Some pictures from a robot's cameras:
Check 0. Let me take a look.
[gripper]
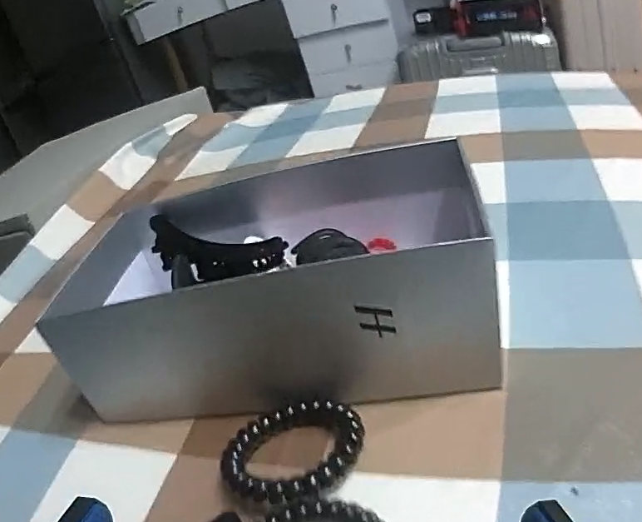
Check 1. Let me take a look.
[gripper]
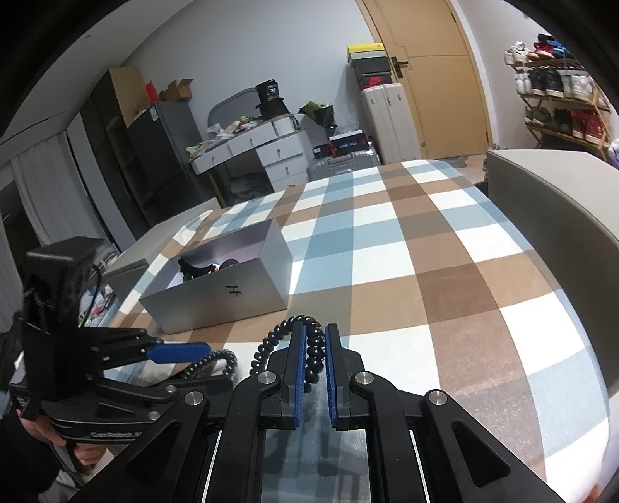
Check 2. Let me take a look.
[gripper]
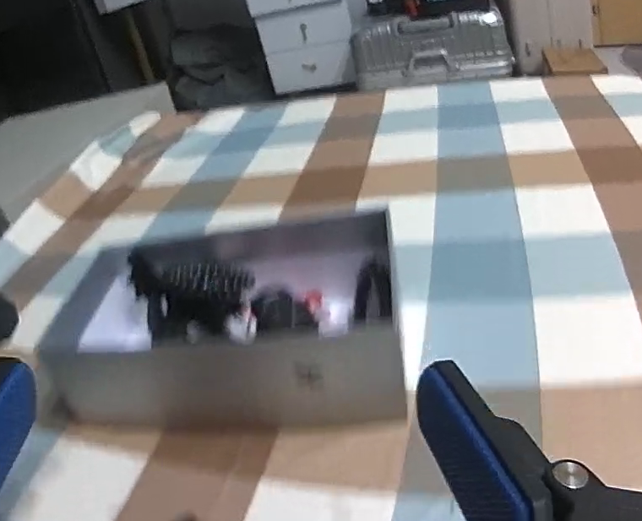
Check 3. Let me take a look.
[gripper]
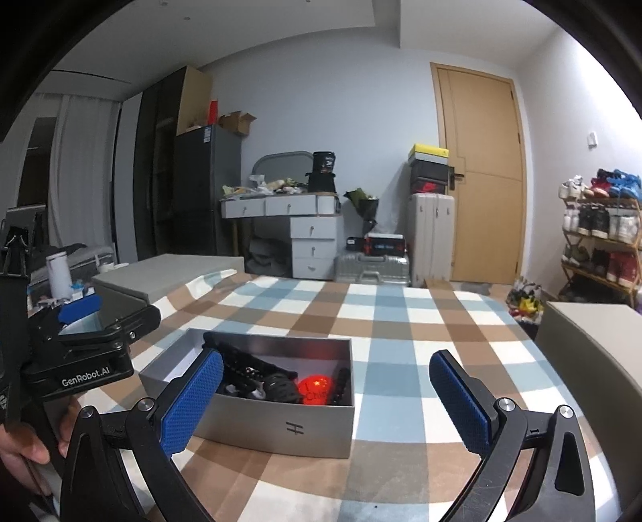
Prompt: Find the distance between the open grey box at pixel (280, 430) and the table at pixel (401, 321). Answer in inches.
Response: 11.9

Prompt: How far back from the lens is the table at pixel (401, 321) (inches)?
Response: 16.0

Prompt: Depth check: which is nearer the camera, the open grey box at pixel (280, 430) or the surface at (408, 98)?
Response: open grey box at pixel (280, 430)

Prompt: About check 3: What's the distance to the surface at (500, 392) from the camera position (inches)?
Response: 8.3

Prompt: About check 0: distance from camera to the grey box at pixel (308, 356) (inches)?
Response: 7.1

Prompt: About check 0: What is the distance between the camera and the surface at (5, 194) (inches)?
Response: 23.7

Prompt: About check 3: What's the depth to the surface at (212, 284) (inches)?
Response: 22.0

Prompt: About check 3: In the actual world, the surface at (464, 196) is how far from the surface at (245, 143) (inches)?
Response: 83.5

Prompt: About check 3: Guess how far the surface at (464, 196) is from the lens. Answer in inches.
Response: 72.8

